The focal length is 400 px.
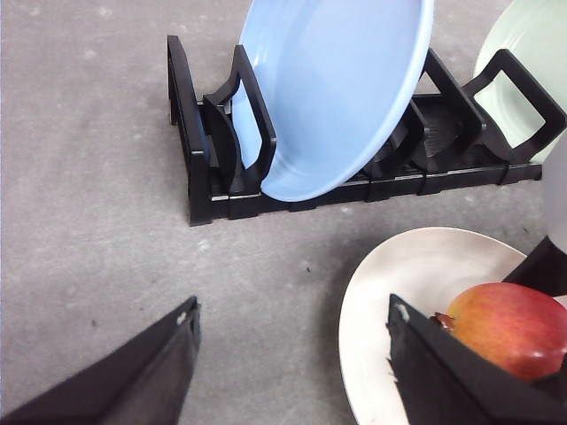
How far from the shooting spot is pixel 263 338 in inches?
10.59

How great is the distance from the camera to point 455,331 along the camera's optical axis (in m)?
0.243

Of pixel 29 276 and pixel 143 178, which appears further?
pixel 143 178

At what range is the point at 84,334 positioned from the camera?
0.246 m

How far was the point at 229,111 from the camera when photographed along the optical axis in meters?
0.354

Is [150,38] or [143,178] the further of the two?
[150,38]

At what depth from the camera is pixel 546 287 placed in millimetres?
246

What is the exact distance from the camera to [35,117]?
0.332m

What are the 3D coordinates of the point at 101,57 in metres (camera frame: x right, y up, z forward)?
(-0.186, 0.148, 0.389)

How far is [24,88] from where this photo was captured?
1.139 feet

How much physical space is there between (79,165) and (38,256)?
81mm

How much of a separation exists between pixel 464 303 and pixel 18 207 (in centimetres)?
30.7

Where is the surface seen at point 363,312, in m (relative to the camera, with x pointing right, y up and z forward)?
(0.048, -0.069, 0.279)

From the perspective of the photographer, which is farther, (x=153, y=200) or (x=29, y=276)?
(x=153, y=200)

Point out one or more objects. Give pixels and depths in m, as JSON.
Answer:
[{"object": "blue plate", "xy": [332, 89], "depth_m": 0.284}]

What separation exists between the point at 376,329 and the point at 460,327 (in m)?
0.060

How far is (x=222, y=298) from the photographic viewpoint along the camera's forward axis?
278 mm

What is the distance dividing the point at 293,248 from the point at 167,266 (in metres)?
0.094
